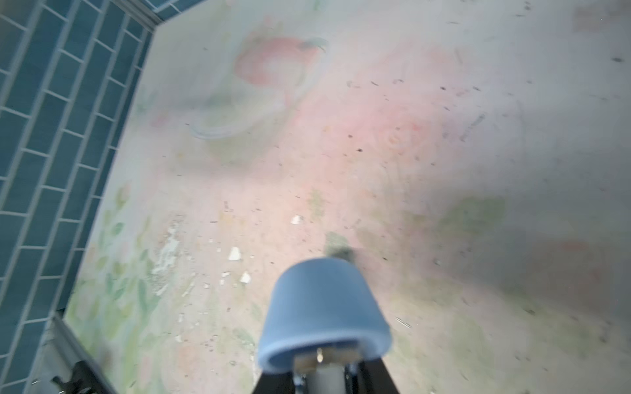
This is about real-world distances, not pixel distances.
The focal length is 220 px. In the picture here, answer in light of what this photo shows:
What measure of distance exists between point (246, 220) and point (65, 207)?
21.70 inches

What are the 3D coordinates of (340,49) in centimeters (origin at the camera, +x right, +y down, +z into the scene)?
(2.5, -18.3, 27.6)

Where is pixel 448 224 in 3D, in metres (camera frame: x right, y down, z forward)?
(0.106, 0.014, 0.185)

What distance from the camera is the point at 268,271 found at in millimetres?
259

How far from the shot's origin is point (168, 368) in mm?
306

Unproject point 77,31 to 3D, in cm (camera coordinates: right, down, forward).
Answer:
(-55.1, -37.1, 50.5)

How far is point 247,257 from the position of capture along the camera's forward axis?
0.278 metres

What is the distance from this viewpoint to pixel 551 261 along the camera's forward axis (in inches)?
5.96

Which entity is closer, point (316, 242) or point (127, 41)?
point (316, 242)

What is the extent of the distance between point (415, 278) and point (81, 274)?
2.282 feet

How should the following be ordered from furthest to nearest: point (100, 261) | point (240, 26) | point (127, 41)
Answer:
point (127, 41), point (100, 261), point (240, 26)

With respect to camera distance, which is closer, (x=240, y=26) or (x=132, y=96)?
(x=240, y=26)

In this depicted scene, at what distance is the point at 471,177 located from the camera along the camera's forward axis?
7.22 inches

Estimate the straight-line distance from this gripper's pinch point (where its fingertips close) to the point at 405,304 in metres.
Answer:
0.121

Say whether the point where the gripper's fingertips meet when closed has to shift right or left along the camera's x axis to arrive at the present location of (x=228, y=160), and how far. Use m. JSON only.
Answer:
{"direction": "left", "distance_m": 0.139}

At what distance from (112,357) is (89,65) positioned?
1.985ft

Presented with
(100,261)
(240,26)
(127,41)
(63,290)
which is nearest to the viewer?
(240,26)

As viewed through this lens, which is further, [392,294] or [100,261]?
[100,261]

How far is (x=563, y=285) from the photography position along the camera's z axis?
5.77 inches

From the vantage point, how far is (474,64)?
0.200 metres

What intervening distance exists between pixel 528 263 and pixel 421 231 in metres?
0.072

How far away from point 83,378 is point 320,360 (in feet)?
1.835

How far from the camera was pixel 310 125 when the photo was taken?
0.274 meters

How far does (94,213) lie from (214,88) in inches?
18.66

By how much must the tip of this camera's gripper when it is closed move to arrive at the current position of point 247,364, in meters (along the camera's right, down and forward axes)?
(-0.081, 0.115, 0.153)

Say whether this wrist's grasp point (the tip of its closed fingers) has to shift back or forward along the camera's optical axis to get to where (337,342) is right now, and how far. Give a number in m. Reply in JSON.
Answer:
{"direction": "back", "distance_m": 0.017}

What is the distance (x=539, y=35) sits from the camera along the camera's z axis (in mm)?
182
